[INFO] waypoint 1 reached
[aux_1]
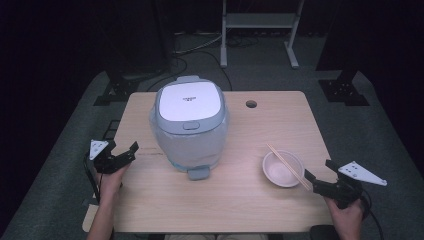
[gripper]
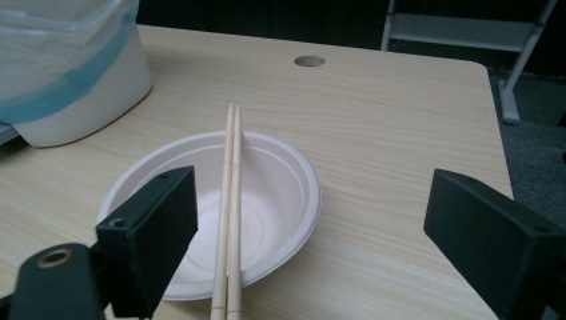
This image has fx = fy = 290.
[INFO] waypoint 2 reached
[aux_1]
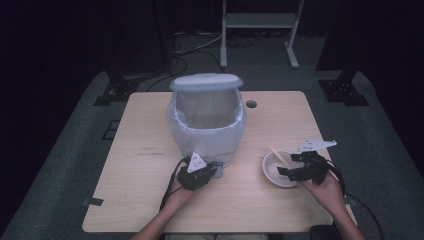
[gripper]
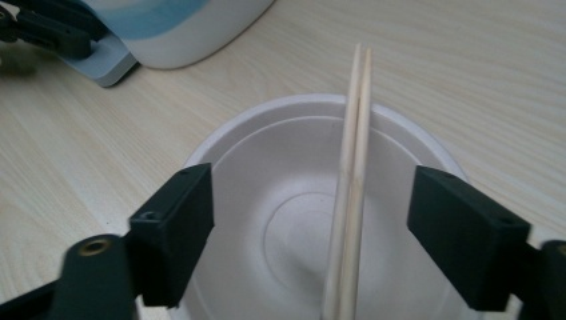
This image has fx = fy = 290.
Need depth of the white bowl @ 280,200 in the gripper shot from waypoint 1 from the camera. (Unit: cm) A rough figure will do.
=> 22
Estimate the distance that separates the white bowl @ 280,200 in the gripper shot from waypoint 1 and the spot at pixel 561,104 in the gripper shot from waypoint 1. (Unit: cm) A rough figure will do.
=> 207
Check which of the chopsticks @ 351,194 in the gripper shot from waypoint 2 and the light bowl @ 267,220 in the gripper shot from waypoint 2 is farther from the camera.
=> light bowl
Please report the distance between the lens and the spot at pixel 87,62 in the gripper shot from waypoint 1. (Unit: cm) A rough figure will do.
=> 26
